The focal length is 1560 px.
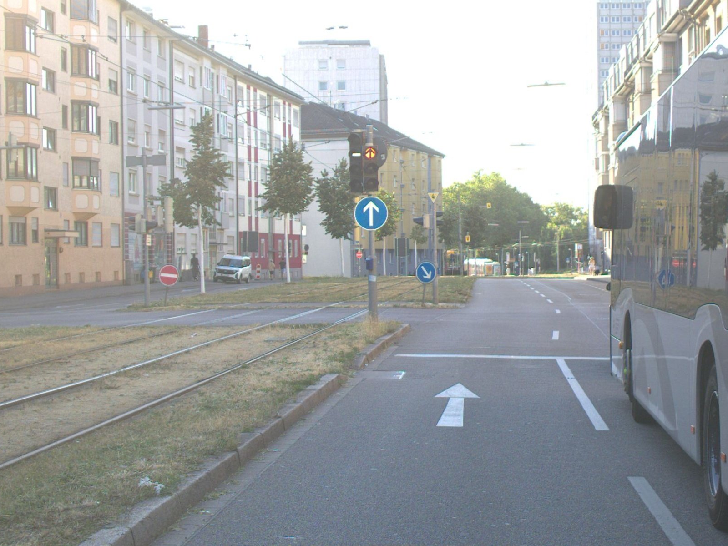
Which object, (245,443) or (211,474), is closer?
(211,474)

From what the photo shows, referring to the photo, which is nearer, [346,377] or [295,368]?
[346,377]

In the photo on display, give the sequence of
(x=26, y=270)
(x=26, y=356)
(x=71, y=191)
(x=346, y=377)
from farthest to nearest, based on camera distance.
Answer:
(x=71, y=191) → (x=26, y=270) → (x=26, y=356) → (x=346, y=377)

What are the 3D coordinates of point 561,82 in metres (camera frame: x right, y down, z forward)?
(7.91, -7.58, 62.31)

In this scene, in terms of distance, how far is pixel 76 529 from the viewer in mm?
7841

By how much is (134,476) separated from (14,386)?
9.28m

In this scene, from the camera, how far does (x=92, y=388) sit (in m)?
18.0

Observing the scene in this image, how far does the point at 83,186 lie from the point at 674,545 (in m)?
70.0

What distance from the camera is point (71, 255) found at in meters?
74.6

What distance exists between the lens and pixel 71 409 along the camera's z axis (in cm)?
1552

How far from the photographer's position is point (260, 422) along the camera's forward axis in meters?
12.8

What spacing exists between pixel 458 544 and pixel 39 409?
815 centimetres

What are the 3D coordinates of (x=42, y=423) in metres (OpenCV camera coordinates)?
(-2.90, 1.35, 14.10)

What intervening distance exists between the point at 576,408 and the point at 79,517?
28.4ft

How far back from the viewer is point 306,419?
1425cm

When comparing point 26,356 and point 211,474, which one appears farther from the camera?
point 26,356

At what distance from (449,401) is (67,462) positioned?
247 inches

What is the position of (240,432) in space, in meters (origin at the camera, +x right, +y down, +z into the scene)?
(-0.96, 1.23, 12.12)

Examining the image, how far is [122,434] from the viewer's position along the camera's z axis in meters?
12.8

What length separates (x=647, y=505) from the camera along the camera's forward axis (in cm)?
970

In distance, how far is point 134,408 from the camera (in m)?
15.5

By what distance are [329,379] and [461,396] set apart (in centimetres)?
153

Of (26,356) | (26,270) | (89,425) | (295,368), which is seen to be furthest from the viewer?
(26,270)
